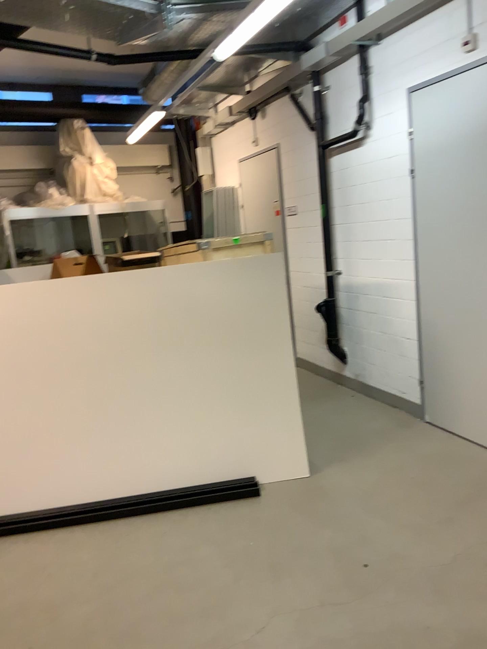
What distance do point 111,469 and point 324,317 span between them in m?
2.33

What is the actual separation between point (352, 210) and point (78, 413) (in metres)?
2.68

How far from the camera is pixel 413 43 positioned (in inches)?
139

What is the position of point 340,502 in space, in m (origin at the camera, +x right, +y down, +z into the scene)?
(0.54, 1.02, 2.98)

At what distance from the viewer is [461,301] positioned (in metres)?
3.48

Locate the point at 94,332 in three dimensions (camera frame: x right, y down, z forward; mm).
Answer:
(-899, 89, 3264)

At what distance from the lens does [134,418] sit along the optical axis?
329 centimetres

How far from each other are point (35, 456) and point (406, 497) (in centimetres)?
216

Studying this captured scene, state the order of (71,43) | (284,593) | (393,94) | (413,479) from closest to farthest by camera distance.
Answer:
1. (284,593)
2. (413,479)
3. (71,43)
4. (393,94)

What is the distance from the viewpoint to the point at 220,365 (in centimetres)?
331

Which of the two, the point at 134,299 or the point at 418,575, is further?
the point at 134,299

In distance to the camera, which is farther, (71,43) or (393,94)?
(393,94)

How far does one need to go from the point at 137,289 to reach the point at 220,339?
0.59 metres

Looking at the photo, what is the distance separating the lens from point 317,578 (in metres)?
2.37

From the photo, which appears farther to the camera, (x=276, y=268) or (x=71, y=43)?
(x=71, y=43)

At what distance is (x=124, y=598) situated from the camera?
238cm

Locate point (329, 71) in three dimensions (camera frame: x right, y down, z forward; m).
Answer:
(0.72, -2.03, 4.44)

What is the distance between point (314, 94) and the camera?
15.2 ft

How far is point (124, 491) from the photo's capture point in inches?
128

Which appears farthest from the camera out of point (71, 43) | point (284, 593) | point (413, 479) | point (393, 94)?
point (393, 94)

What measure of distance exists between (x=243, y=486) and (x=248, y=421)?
39 centimetres

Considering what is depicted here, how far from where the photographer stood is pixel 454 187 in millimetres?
3350

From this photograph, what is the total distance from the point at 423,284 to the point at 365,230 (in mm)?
807
